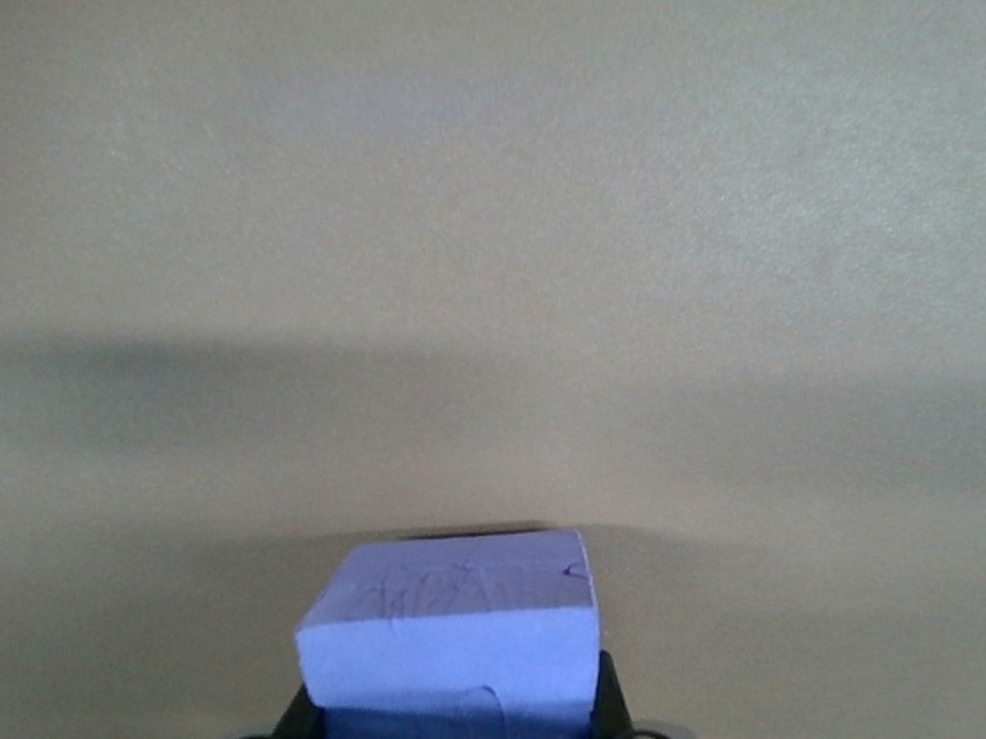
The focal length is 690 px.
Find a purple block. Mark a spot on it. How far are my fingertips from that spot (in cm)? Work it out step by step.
Where the fingertips would meet: pixel (466, 681), depth ≈ 16.4 cm
Purple block: pixel (449, 650), depth ≈ 12.6 cm
Forward = object depth − fingertip depth = 12.6 − 16.4 = -3.8 cm
Right of the fingertips ≈ -0.1 cm
Down from the fingertips ≈ -1.9 cm
Straight-line distance = √(forward² + right² + down²) = √((-3.8)² + (-0.1)² + (-1.9)²) = 4.2 cm
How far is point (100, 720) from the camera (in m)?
0.206
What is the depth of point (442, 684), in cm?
12.7
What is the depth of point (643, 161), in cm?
17.3
